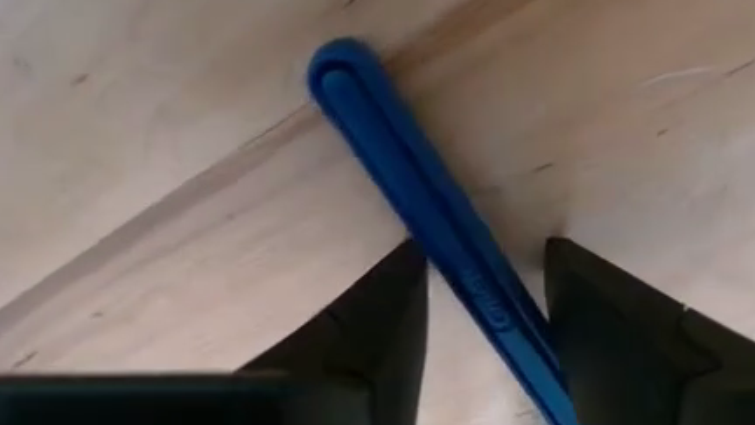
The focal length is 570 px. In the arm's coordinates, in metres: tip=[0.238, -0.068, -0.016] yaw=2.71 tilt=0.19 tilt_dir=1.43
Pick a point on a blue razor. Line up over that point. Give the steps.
Blue razor: pixel (425, 207)
Where the gripper would land: (490, 268)
Error right in the picture ~ -0.012 m
Error up in the picture ~ 0.020 m
Picture right, in the arm's axes = (cos(yaw), sin(yaw)) = (cos(2.71), sin(2.71)) = (-0.908, 0.418)
Picture up, in the arm's axes = (-sin(yaw), cos(yaw)) = (-0.418, -0.908)
Move = error right * picture right + error up * picture up = -0.012 * (-0.908, 0.418) + 0.020 * (-0.418, -0.908) = (0.003, -0.023) m
New position = tip + move = (0.238, -0.068) + (0.003, -0.023) = (0.241, -0.091) m
Distance to move = sqrt(0.003**2 + (-0.023)**2) = 0.023 m
Lined up before moving (within 0.02 m)? 0.023 >= 0.02, so no
